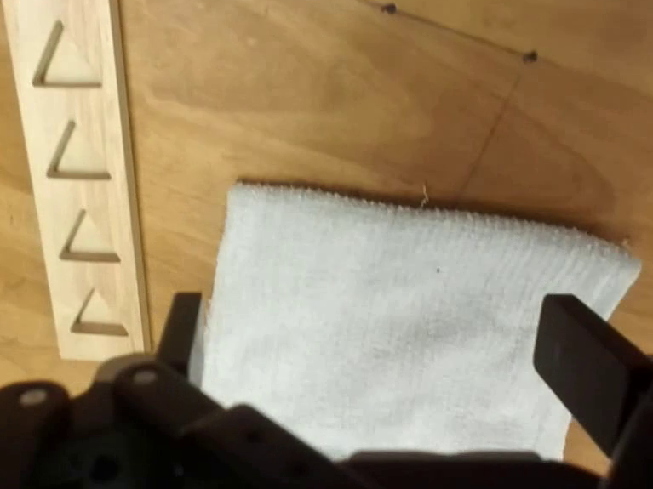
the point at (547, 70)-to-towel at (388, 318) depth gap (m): 0.046
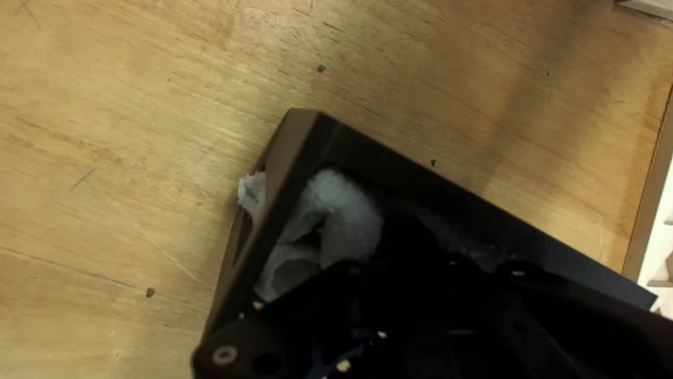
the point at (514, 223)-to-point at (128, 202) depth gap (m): 0.104
